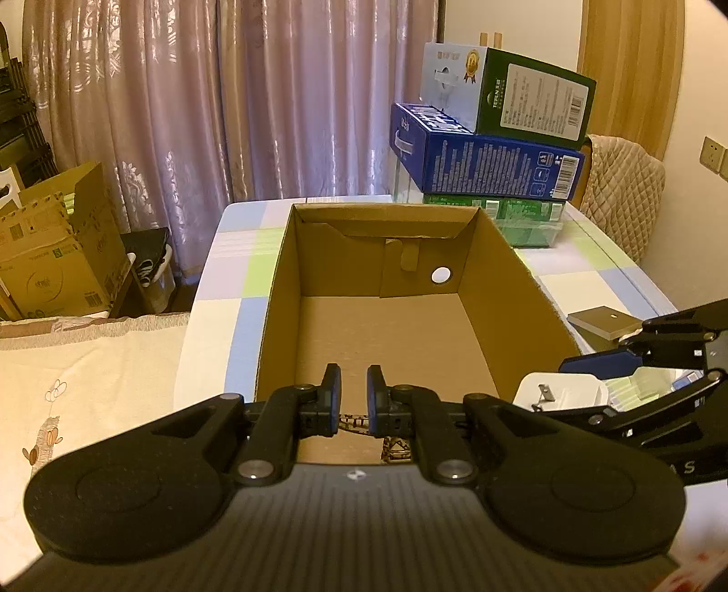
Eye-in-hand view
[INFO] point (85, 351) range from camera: 64 centimetres.
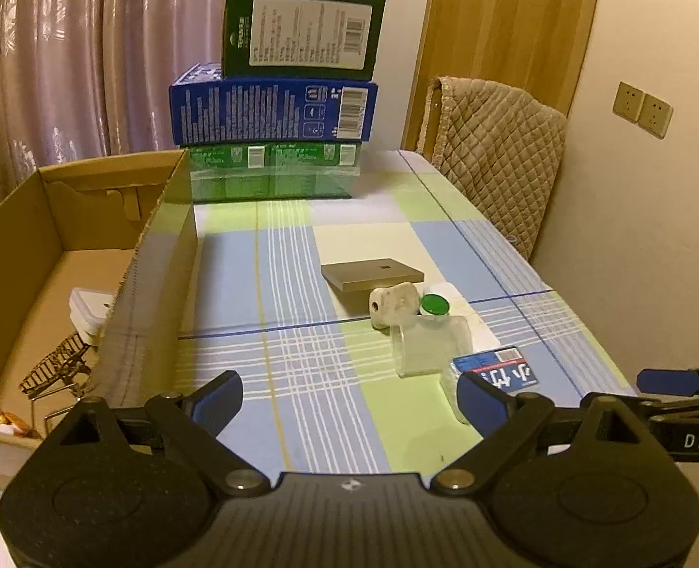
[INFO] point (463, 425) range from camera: 28 centimetres.
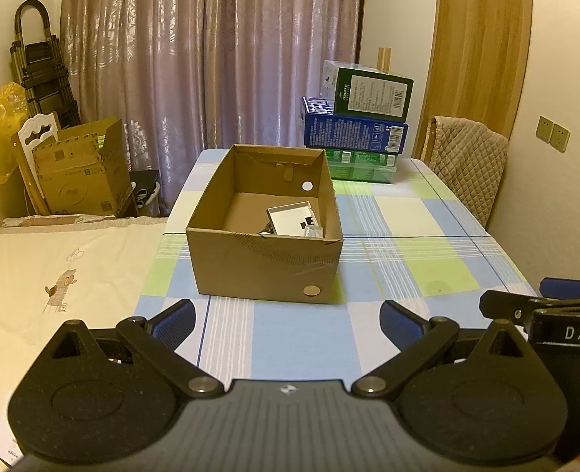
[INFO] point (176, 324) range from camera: 11 centimetres.
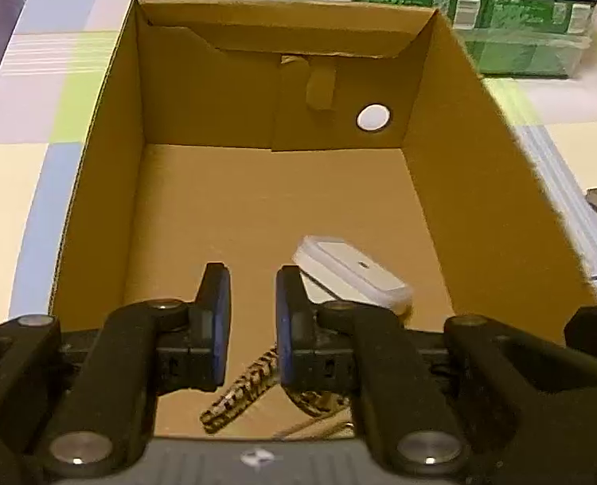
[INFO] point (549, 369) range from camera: 8 centimetres.
